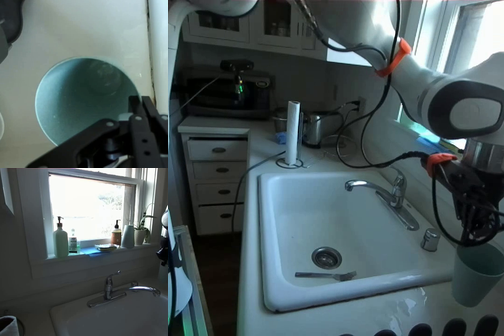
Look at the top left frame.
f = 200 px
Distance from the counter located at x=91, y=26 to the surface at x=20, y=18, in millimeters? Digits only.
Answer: 99
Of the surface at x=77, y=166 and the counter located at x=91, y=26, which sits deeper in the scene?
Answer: counter located at x=91, y=26
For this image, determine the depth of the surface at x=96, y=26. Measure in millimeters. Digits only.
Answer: 306
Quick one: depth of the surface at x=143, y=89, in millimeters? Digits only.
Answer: 348
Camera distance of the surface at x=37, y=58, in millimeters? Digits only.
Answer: 336
